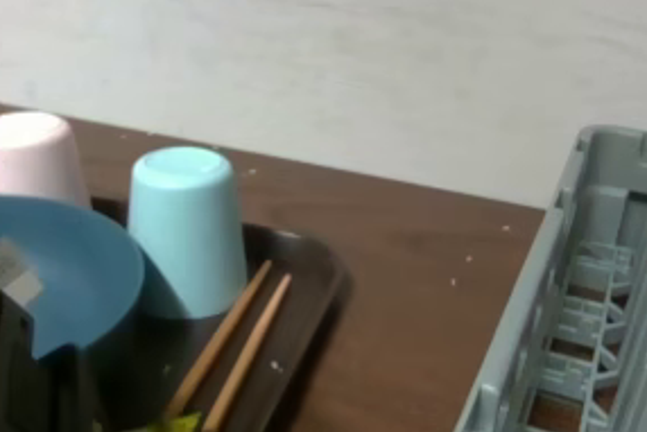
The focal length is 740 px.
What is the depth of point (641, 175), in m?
0.488
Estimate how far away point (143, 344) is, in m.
0.407
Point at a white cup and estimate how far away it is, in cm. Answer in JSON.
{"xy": [26, 143], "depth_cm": 44.0}
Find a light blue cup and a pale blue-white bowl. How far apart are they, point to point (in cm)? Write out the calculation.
Light blue cup: pixel (186, 225), depth ≈ 40.7 cm
Pale blue-white bowl: pixel (80, 249), depth ≈ 42.8 cm
Difference across the image ≈ 6.8 cm
Depth difference = 42.8 − 40.7 = 2.1 cm
Distance = √(difference across the image² + depth difference²) = √(6.8² + 2.1²) = 7.1 cm
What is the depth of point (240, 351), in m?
0.406
